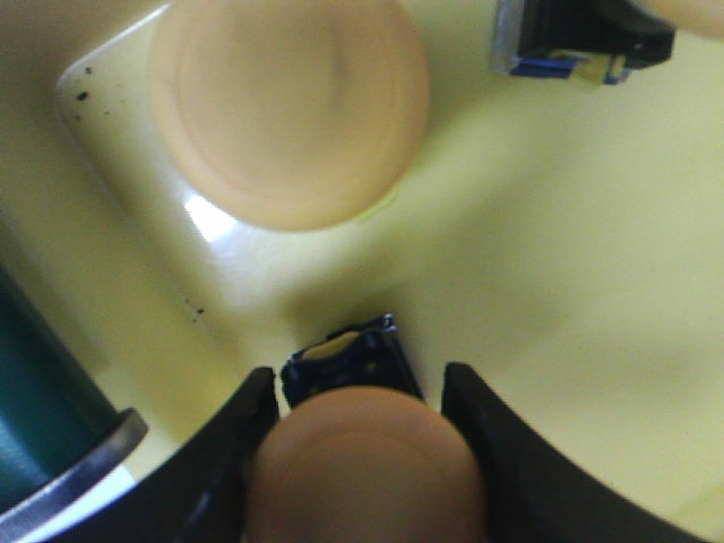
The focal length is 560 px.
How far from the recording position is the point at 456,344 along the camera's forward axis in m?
0.160

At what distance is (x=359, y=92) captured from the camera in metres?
0.075

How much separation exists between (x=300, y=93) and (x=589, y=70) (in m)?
0.072

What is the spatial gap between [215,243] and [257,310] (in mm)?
22

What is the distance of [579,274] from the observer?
0.159m

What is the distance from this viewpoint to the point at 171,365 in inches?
5.56

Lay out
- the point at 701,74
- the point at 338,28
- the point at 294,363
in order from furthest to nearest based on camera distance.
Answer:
1. the point at 701,74
2. the point at 294,363
3. the point at 338,28

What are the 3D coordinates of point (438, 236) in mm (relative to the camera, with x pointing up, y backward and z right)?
(6, -155, 22)

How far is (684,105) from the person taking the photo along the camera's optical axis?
152 mm

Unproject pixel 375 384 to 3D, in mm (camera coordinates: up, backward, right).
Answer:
(-28, -124, 4)

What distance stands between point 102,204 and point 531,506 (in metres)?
0.125

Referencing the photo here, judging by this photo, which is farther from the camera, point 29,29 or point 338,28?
point 29,29

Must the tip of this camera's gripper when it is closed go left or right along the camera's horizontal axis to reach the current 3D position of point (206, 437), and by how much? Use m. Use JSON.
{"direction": "left", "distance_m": 0.026}

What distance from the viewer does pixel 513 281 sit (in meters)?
0.158

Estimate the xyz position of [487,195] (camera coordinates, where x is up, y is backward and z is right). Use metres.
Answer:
(0.017, -0.154, 0.035)

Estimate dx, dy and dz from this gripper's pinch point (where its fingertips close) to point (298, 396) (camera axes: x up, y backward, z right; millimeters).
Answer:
(2, -4, -16)

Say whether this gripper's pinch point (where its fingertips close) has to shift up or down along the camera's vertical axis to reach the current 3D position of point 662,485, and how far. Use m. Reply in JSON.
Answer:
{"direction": "down", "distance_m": 0.037}

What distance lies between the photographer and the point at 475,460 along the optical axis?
3.48 inches

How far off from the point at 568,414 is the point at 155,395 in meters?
0.116

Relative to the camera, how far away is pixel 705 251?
15.9 centimetres

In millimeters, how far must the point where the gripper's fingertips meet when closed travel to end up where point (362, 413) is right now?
28

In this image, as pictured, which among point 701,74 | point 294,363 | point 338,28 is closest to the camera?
point 338,28

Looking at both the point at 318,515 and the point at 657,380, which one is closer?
the point at 318,515

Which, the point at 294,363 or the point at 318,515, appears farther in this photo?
the point at 294,363

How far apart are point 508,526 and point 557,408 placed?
0.101 meters

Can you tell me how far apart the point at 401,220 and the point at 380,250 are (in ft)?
0.033

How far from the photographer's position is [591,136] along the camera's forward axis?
0.499 feet
